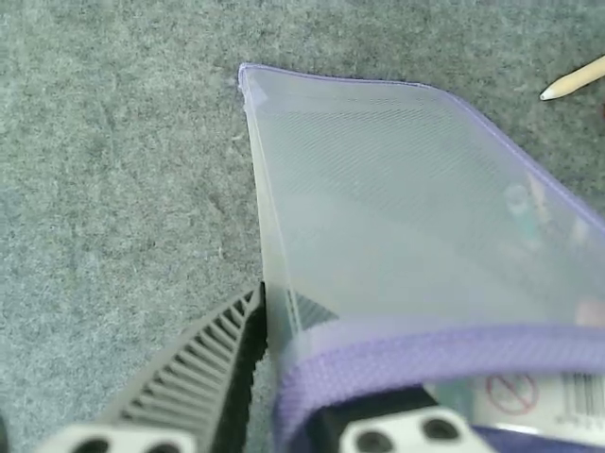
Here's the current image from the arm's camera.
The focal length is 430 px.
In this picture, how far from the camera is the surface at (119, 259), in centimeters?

25.8 cm

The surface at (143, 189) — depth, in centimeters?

25.7 cm

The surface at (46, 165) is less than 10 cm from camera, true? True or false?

False

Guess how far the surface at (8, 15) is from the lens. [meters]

0.246 m

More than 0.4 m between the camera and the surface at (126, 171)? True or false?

False

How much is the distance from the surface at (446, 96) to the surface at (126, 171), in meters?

0.200 m

